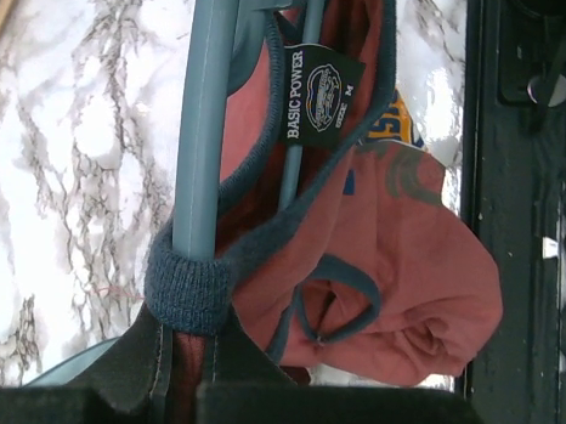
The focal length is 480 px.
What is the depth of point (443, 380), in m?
0.371
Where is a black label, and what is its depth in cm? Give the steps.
Pixel: (323, 77)
Opposite edges: (318, 146), (325, 47)
Size in pixels = √((325 - 318)² + (146 - 47)²) = 99 px
Physical size ≈ 3.7 cm
Distance = focal length · physical size / size in pixels = 480 · 3.7 / 99 = 17.9 cm
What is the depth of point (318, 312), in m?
0.352
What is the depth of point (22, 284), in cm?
45.8
